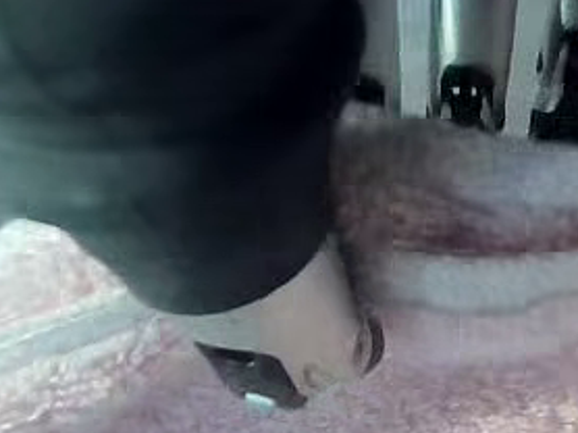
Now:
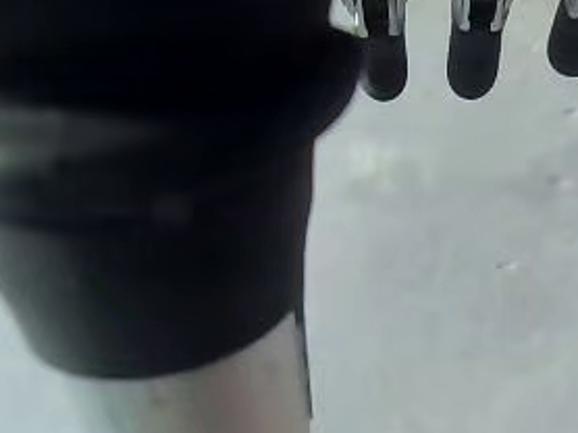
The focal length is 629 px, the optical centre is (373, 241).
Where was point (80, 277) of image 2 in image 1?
on the gripper
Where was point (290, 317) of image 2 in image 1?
on the gripper
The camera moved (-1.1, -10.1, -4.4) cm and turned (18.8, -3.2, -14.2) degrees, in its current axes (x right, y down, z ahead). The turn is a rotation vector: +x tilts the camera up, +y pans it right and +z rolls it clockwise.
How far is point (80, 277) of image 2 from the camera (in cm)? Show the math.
Same point in image 1: it moves with the camera, so can't triangulate
Depth ≈ 5.1 cm
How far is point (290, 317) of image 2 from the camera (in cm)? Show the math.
Same point in image 1: it moves with the camera, so can't triangulate
Depth ≈ 6.5 cm
